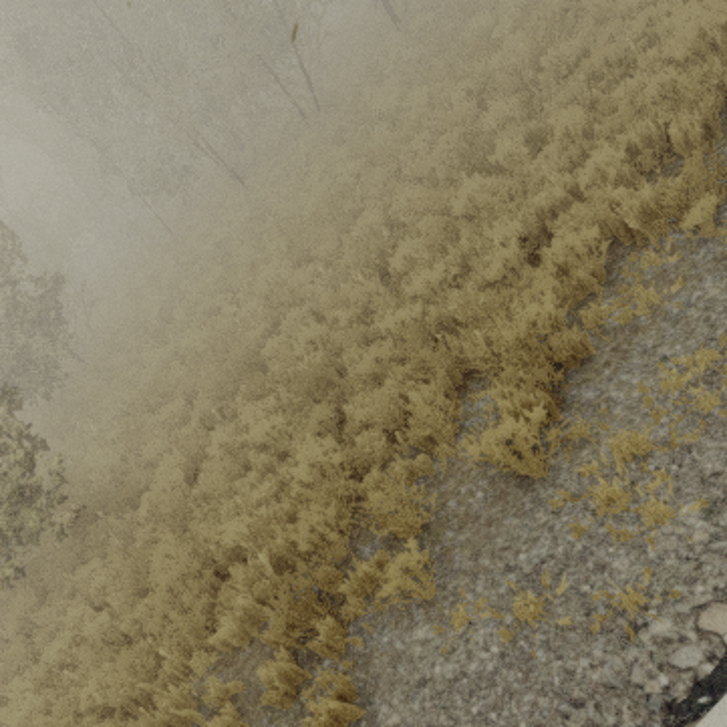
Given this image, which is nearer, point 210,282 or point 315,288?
point 315,288

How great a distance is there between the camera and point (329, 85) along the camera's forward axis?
24.3 metres

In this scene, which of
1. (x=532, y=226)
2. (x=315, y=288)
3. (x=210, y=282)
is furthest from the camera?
(x=210, y=282)

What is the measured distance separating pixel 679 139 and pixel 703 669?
5288 mm

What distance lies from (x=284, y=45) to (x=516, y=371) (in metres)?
24.3

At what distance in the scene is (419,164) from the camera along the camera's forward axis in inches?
427

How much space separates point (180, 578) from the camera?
21.9 feet

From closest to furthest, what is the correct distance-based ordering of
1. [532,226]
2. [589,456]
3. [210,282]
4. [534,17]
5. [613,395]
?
[589,456]
[613,395]
[532,226]
[534,17]
[210,282]

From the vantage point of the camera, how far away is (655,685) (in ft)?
11.2

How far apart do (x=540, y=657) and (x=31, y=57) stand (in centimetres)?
2288

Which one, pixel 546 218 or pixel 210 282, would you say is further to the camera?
pixel 210 282

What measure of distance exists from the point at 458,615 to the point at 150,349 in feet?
40.1

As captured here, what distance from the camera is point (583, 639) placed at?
3850 mm

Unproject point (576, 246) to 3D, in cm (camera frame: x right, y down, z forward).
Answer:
(187, -98, 635)

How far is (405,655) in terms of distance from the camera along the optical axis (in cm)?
450

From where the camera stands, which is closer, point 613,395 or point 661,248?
point 613,395

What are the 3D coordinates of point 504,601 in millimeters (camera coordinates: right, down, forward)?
(961, 1654, 4374)

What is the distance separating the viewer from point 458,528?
515 cm

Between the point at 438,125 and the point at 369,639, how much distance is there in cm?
1022

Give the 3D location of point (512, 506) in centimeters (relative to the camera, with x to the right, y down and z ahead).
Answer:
(112, 112, 499)

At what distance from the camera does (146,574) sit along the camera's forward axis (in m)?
7.24

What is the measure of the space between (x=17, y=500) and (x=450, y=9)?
1565cm

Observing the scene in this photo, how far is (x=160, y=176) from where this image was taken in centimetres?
2586
